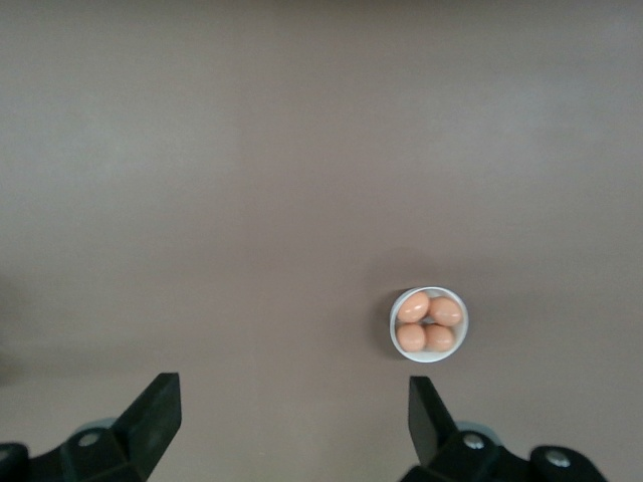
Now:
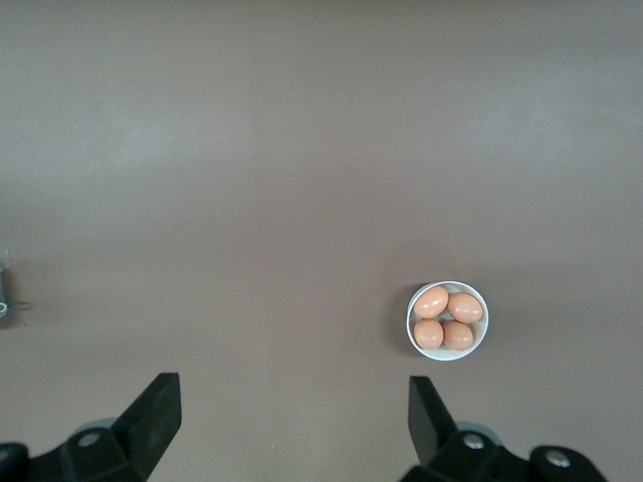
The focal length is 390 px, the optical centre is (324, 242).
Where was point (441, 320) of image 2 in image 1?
[423, 324]
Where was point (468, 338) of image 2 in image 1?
[449, 341]
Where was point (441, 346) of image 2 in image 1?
[424, 349]
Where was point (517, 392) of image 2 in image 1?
[495, 389]
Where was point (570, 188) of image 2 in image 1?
[538, 196]
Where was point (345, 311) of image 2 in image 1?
[331, 319]
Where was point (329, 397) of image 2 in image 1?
[316, 403]
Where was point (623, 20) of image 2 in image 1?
[580, 43]
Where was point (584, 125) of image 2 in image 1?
[549, 138]
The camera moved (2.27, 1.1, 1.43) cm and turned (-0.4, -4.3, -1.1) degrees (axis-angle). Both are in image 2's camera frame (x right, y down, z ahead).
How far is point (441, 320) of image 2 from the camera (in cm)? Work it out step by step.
Same point in image 1: (423, 324)
Lens distortion: small
Corrected for the turn = (423, 324) rotated by (0.4, 4.3, 1.1) degrees = (453, 325)
Shift in x = 453 - 441 = 12 px
Pixels from centre = 453 - 324 = 129 px
Depth = (focal length · move right - pixels from centre · move ahead) / shift = (390 · 2.27 - 129 · 1.43) / 12 = (885.3 - 184.47) / 12 = 700.83 / 12 = 58.4 cm
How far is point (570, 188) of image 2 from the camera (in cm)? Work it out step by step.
Same point in image 1: (538, 196)
Lens distortion: small
Corrected for the turn = (538, 196) rotated by (0.4, 4.3, 1.1) degrees = (579, 196)
Shift in x = 579 - 570 = 9 px, too small to triangulate
Depth ≈ 58.3 cm
